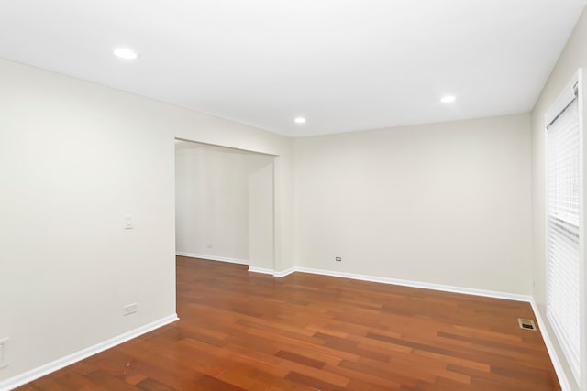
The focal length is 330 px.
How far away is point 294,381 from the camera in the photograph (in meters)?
2.54

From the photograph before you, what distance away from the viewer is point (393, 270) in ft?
17.0

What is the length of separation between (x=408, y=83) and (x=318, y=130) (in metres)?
2.41

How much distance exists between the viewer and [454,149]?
185 inches

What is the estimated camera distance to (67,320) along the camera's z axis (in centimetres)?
280

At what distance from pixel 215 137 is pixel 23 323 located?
267cm

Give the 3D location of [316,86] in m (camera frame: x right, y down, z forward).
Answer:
(0.22, -1.04, 3.12)

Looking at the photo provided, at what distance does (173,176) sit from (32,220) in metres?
1.41

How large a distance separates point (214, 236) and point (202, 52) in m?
5.33

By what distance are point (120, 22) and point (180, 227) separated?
6.38m

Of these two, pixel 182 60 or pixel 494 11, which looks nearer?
pixel 494 11

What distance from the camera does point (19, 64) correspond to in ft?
8.25

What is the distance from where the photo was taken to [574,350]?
2.14 m

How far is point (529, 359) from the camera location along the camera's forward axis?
112 inches

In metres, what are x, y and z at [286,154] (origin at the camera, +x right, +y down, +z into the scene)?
(-0.12, -0.74, 5.88)

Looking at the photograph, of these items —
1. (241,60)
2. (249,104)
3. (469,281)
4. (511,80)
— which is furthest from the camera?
(469,281)

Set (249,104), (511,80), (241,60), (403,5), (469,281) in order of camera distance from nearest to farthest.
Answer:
1. (403,5)
2. (241,60)
3. (511,80)
4. (249,104)
5. (469,281)

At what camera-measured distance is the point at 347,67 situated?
8.60ft

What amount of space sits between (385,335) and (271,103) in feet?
9.07

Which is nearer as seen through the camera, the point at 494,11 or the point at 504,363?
the point at 494,11

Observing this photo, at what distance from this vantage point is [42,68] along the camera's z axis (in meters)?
2.63

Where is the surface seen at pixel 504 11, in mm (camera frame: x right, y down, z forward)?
(1173, -1023, 1818)

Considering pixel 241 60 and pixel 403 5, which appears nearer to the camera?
pixel 403 5
